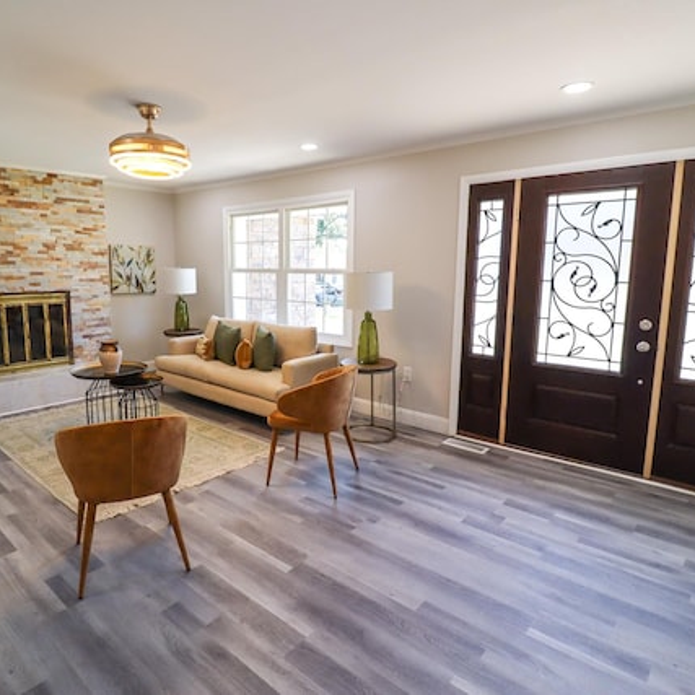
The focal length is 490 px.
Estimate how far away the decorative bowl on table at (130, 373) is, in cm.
415.6
